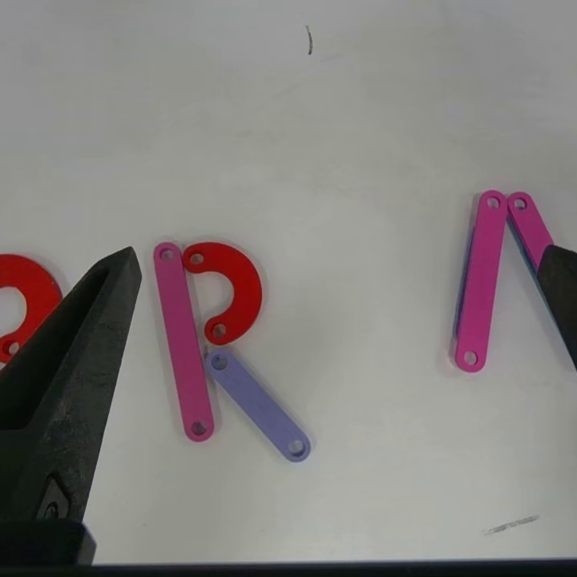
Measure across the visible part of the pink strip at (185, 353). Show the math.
Physical size ≈ 13.1 cm
Edge pixels: (165, 242), (201, 440)
Size in the image = √((201 - 165)² + (440 - 242)²) = 201 px
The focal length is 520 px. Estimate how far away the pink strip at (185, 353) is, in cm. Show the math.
Distance from the camera = focal length × physical size / size in the image = 520 × 13.1 / 201 = 33.9 cm
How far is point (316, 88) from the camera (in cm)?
40.1
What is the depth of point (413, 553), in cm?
31.2
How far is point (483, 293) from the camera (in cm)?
35.0
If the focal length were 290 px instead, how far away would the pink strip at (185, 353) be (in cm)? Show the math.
Distance from the camera = focal length × physical size / size in the image = 290 × 13.1 / 201 = 18.9 cm
